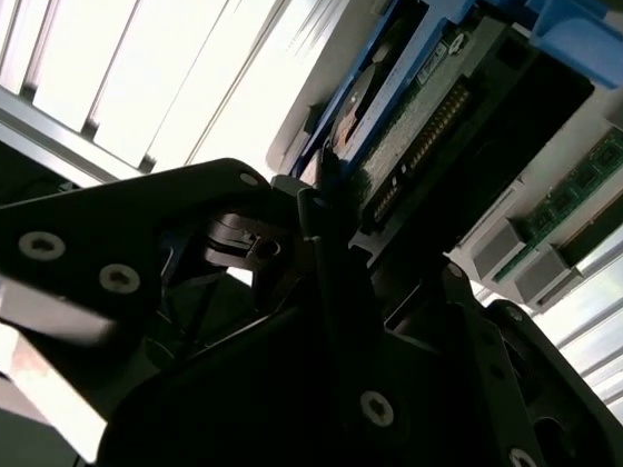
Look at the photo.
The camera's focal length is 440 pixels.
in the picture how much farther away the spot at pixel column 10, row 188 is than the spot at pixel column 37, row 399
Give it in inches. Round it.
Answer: roughly 47 inches
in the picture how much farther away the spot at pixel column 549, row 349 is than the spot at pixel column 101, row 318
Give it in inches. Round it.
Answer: roughly 2 inches
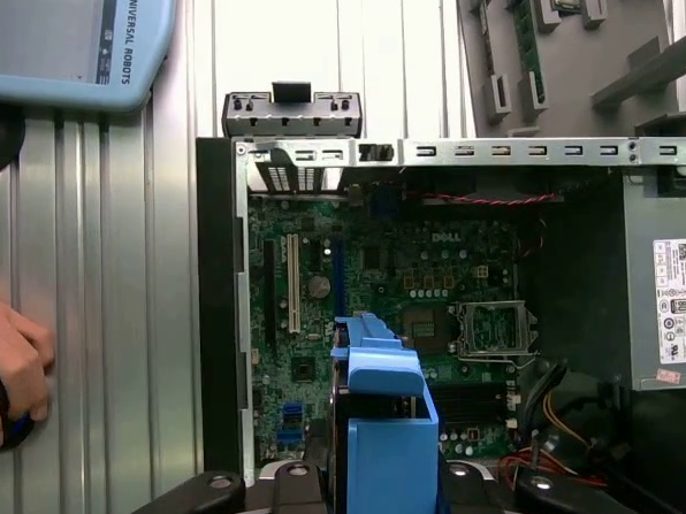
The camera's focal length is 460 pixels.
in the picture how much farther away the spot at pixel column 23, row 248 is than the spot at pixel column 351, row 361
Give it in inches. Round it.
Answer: roughly 11 inches
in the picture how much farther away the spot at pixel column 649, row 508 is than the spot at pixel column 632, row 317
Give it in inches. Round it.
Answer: roughly 3 inches
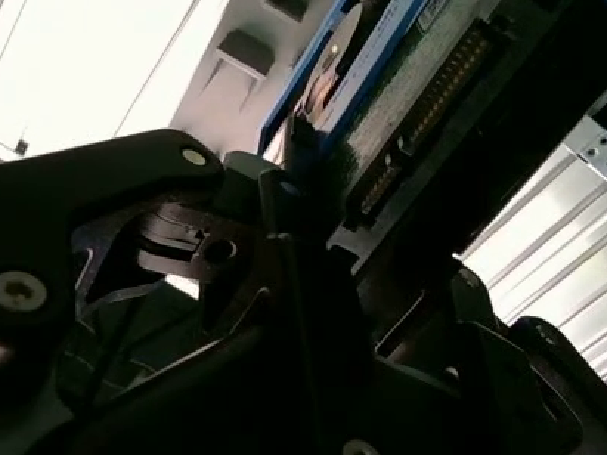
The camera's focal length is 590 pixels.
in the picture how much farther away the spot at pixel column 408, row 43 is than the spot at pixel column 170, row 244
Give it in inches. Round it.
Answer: roughly 1 inch
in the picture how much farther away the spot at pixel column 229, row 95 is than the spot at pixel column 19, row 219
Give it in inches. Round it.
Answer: roughly 14 inches
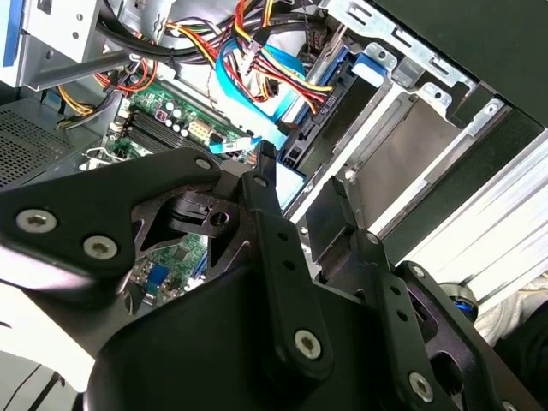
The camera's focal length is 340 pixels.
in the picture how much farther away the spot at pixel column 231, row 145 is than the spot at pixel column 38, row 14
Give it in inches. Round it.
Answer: roughly 5 inches
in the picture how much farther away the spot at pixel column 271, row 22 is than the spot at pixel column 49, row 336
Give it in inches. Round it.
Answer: roughly 7 inches
